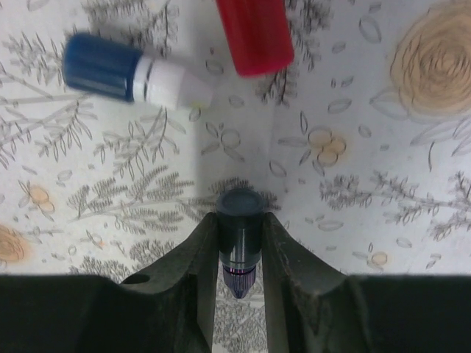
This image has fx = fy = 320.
**Question:** Determine the vector, in inches, from the camera's origin to the small red bottle, with components along x right, y down, z forward.
**Answer:** (0.2, -1.9, 3.8)

